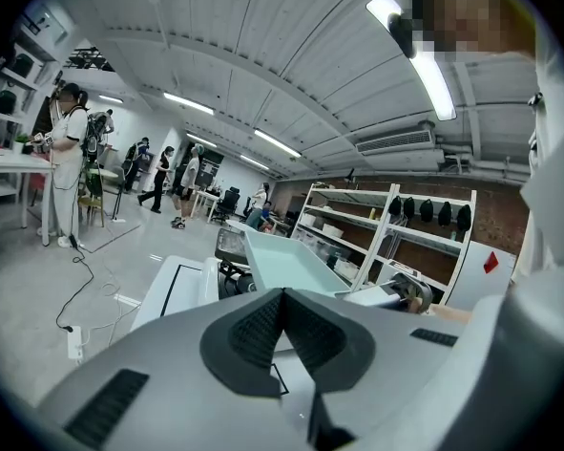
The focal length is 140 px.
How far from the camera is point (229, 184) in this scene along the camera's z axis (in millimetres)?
5153

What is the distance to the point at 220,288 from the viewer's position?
30.9 centimetres

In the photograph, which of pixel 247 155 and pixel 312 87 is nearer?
pixel 312 87

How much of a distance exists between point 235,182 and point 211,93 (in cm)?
322.3

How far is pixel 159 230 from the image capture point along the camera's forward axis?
219.1 centimetres

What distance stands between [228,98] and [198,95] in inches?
34.70

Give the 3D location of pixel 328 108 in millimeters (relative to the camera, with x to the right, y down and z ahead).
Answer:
(787, -1927, 1916)

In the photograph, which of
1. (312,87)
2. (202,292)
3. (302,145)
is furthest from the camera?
(302,145)

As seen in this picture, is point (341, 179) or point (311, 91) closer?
point (311, 91)

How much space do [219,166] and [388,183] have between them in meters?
5.36

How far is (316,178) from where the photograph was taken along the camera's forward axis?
177.92 inches

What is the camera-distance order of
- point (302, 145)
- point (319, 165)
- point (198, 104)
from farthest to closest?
point (319, 165), point (302, 145), point (198, 104)

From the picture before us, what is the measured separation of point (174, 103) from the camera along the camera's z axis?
2766 millimetres

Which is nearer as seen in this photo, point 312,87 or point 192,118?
point 312,87

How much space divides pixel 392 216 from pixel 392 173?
0.95m

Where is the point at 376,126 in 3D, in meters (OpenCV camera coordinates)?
(1.456, -1.492, 1.701)

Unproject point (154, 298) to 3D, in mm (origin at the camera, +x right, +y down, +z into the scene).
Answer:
(-299, 176, 252)

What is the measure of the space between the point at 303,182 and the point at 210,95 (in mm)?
3760

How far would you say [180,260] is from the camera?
17.50 inches

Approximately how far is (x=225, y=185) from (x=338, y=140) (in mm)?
4142

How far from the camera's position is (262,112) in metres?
2.61

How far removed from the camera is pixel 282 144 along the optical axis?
10.021 ft

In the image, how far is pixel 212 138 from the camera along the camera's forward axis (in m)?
4.53
